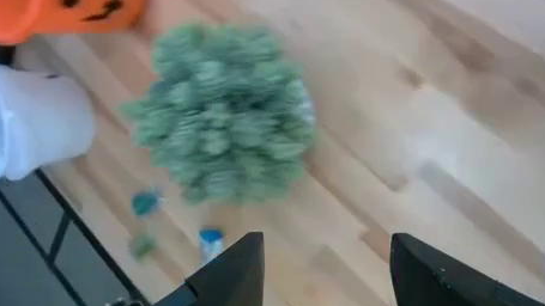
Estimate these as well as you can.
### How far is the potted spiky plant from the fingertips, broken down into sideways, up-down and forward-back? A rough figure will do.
Looks like 2 inches to the left, 1 inch up and 7 inches forward.

